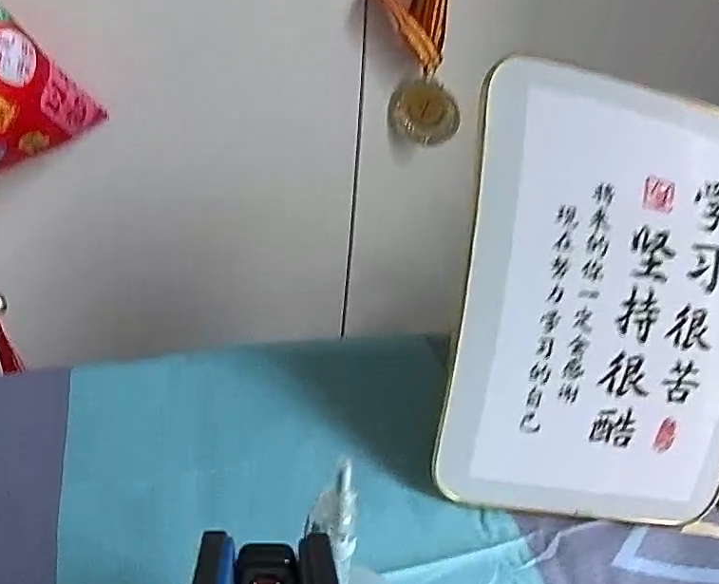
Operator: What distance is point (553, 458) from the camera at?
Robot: around 11.9 inches
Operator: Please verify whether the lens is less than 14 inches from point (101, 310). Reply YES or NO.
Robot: NO
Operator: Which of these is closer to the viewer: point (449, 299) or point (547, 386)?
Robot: point (547, 386)
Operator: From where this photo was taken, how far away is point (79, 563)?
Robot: around 9.8 inches
